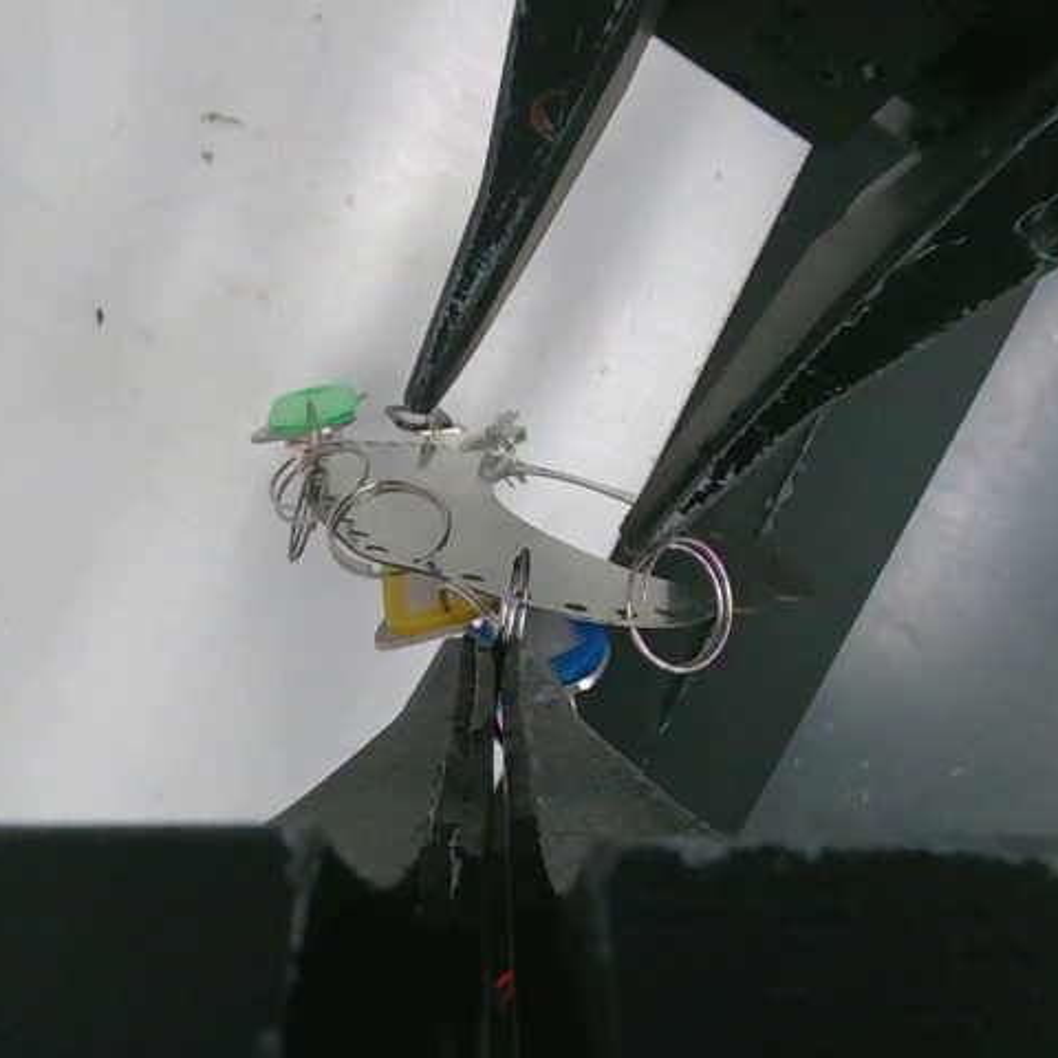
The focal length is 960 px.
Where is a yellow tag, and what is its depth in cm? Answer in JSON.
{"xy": [424, 607], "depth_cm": 17.3}
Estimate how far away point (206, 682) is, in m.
0.436
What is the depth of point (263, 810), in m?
0.452
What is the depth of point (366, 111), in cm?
39.8
